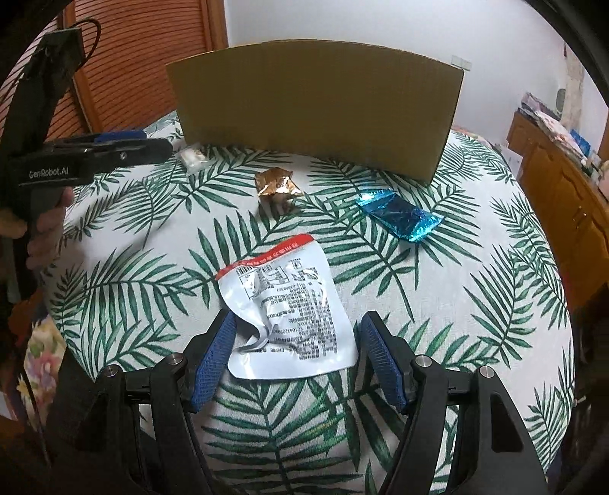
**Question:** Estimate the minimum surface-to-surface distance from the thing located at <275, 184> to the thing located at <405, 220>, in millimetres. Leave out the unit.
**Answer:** 44

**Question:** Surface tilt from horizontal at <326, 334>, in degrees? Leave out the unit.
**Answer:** 33

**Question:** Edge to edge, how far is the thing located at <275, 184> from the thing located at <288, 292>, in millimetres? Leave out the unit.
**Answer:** 37

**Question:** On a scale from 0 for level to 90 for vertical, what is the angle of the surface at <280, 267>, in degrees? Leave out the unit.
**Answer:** 17

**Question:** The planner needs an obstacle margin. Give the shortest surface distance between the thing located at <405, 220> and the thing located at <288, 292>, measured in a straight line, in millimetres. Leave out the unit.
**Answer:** 58

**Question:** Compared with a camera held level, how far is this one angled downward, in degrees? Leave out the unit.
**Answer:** 51

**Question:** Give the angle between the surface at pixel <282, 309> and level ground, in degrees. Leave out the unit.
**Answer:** 12

